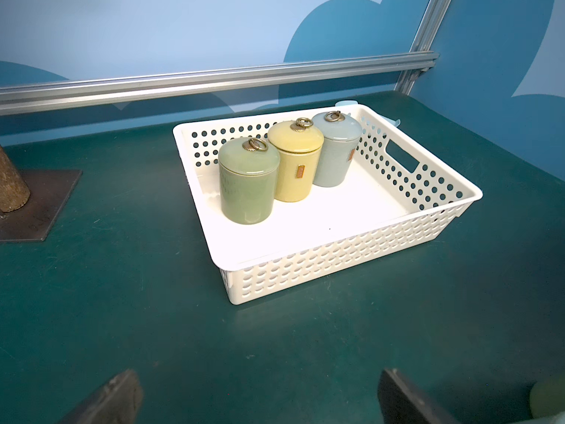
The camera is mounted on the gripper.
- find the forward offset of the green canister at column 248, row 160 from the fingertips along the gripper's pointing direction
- 239 mm from the fingertips.
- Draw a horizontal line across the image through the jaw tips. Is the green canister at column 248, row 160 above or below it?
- In the image, the green canister at column 248, row 160 is above the jaw tips.
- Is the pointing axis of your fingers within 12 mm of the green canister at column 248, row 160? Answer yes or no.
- no
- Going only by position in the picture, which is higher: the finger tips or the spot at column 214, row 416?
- The finger tips are higher in the picture.
